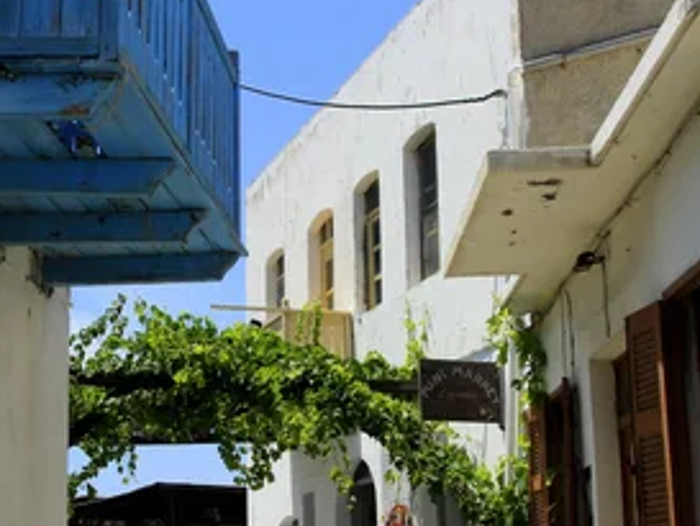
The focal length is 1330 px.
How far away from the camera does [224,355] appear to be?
40.5ft

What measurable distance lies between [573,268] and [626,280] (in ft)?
4.15

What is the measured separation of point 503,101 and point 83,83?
785 centimetres

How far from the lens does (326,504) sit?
51.8 feet

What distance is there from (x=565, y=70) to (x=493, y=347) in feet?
7.93

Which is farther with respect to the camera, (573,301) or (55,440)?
(573,301)

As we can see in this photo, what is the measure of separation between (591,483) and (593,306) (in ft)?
3.88

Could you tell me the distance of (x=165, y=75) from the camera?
497 cm

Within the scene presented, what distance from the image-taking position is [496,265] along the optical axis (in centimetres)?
884

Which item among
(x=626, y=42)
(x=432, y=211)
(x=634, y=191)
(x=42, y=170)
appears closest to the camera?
(x=42, y=170)

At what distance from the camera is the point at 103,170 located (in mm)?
5065

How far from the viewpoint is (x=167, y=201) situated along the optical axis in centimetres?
561

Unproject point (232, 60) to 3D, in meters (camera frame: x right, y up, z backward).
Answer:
(-0.56, 0.96, -6.38)

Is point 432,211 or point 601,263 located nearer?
point 601,263

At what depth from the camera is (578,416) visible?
29.6 ft

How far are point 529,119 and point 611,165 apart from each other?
4406 millimetres

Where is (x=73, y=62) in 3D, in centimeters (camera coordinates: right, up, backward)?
(-88, 63, -423)

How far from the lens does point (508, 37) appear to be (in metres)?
11.7

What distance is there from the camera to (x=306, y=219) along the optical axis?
17248mm

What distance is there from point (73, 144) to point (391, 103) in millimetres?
9949

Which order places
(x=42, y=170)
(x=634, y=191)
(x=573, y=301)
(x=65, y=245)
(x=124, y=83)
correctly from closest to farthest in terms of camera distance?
(x=124, y=83)
(x=42, y=170)
(x=65, y=245)
(x=634, y=191)
(x=573, y=301)

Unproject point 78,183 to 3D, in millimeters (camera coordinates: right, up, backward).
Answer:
(-1034, 302, -5050)

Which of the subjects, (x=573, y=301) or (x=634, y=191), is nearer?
(x=634, y=191)
